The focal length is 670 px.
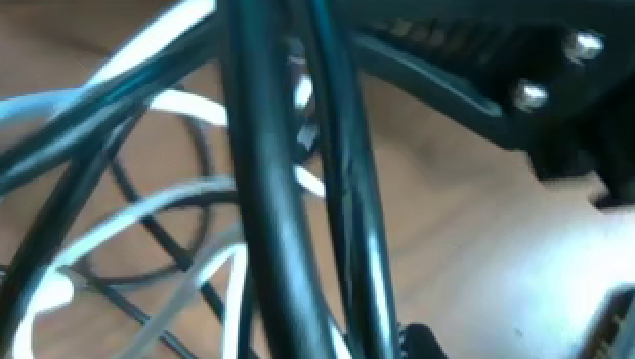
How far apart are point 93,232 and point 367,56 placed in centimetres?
20.9

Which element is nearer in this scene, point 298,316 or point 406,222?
point 298,316

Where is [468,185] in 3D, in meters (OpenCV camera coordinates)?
(0.113, 0.004, 0.494)

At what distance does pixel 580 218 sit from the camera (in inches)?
22.19

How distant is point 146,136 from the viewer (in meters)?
0.36

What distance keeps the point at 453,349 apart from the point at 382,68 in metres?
0.32

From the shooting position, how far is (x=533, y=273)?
1.642ft

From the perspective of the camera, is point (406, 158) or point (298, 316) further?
point (406, 158)

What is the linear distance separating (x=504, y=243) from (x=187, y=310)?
0.843 feet

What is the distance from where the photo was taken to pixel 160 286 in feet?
1.11

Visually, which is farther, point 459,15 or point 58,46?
point 58,46

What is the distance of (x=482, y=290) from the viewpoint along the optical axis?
0.46 m

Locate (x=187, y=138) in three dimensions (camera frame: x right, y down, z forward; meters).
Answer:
(-0.071, -0.023, 0.375)

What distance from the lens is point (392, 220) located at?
43.8 cm

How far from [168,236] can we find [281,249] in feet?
0.94

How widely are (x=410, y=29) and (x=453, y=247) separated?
0.33 meters

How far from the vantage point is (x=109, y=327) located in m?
0.32

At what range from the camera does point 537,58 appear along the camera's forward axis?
0.489ft

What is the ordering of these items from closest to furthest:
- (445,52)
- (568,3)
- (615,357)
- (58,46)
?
1. (568,3)
2. (445,52)
3. (58,46)
4. (615,357)

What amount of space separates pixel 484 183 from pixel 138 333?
28.8 cm

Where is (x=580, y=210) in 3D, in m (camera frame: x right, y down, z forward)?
(0.230, 0.027, 0.568)

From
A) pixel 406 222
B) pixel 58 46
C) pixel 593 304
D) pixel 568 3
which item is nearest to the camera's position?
pixel 568 3

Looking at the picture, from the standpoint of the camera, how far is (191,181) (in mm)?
365
